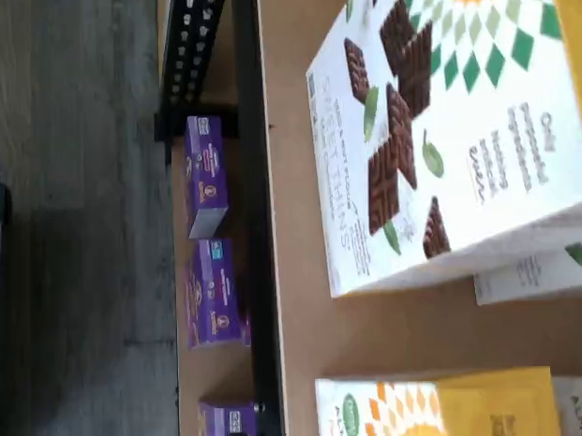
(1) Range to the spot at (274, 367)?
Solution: Its depth is about 32.9 cm.
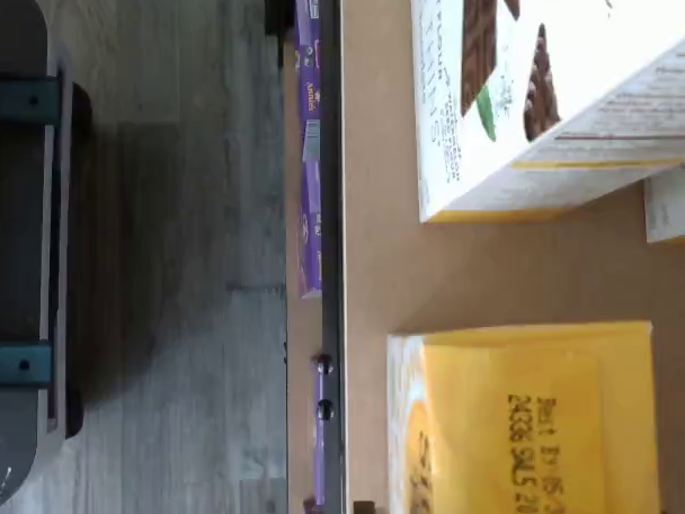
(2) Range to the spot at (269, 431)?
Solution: Its depth is about 95.7 cm.
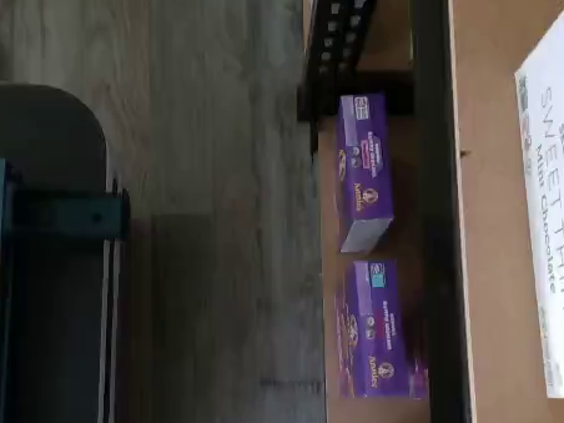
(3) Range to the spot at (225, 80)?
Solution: Its depth is about 86.1 cm.
